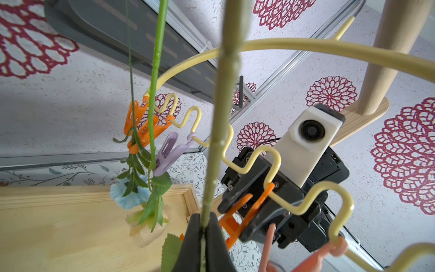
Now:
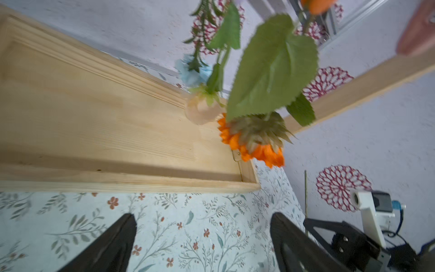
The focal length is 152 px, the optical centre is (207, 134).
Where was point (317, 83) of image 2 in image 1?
[250, 134]
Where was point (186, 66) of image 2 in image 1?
[123, 188]
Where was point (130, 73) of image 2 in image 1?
[63, 193]
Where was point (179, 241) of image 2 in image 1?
out of view
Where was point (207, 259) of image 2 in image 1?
out of view
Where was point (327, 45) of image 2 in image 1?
[251, 105]
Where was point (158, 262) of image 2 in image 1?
out of view
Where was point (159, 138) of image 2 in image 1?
[102, 253]
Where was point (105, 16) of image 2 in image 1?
[29, 133]
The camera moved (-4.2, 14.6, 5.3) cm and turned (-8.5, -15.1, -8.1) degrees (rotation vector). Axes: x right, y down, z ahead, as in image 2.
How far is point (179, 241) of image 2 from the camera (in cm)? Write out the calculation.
Match in image 1: out of view, so can't triangulate
Estimated depth ≈ 28.1 cm
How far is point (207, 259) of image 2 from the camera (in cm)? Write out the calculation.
Match in image 1: out of view, so can't triangulate
Estimated depth ≈ 30.0 cm
